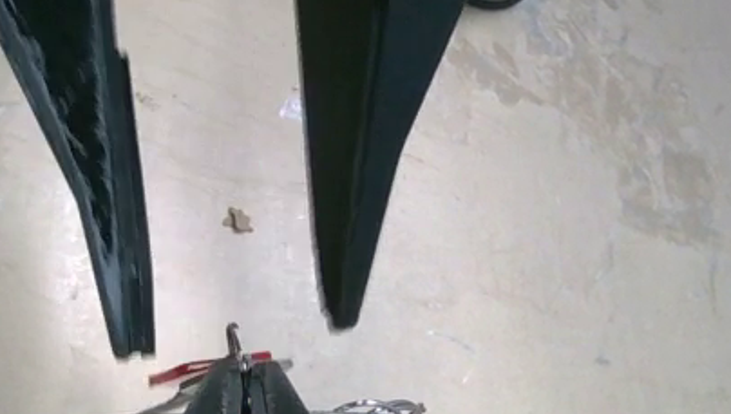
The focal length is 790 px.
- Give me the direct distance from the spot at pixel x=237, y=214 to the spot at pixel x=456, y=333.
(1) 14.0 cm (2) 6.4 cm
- 1
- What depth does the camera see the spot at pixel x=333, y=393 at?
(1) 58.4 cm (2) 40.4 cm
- 2
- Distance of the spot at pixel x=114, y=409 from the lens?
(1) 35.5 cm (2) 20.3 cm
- 1
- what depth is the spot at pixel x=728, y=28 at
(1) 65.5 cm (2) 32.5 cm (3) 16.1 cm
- 1
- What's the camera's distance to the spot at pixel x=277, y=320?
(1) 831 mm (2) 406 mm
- 2
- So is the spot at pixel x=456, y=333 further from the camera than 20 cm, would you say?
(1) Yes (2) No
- 1
